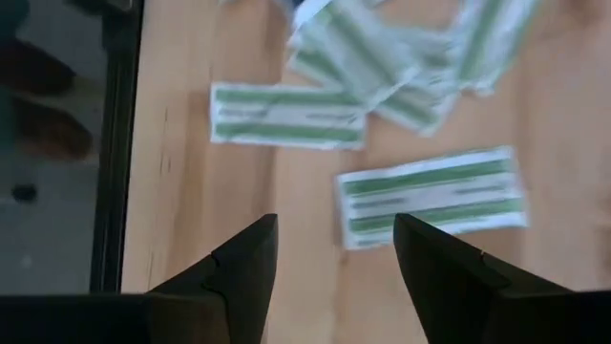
Counting items across the picture from one side, which side, left or right, should you count from for the long green-and-white paper bandage strip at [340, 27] to be counted before the green-and-white strip packet at [459, 191]?
Answer:
Left.
A person stands opposite the camera, facing it. Is 'reach right from the green-and-white strip packet at [459, 191]' the right advice for getting the long green-and-white paper bandage strip?
Answer:
Yes.
